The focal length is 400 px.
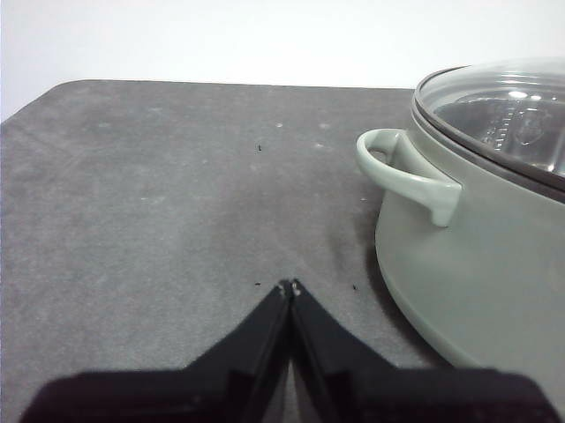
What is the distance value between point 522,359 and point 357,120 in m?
0.47

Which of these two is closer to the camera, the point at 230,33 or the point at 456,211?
the point at 456,211

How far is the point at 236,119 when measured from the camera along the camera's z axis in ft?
1.94

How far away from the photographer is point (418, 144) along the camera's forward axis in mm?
227

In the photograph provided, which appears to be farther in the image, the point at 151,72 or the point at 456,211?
the point at 151,72

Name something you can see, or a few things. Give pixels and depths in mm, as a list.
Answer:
- steamer (468, 274): 202 mm

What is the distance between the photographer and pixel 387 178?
203mm

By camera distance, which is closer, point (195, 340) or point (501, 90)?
point (195, 340)

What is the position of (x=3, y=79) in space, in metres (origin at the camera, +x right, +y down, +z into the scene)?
(-0.506, -0.236, 0.711)

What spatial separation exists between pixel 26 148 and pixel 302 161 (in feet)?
1.08

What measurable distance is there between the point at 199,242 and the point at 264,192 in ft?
0.34

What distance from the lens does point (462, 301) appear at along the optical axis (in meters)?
0.21

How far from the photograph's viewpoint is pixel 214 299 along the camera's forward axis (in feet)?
0.95

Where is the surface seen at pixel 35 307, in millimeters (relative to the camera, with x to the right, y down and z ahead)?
(-174, 66, 276)

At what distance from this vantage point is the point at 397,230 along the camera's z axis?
24.8cm

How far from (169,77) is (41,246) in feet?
1.59

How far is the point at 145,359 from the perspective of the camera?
24.7 cm

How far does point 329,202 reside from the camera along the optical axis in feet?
1.34
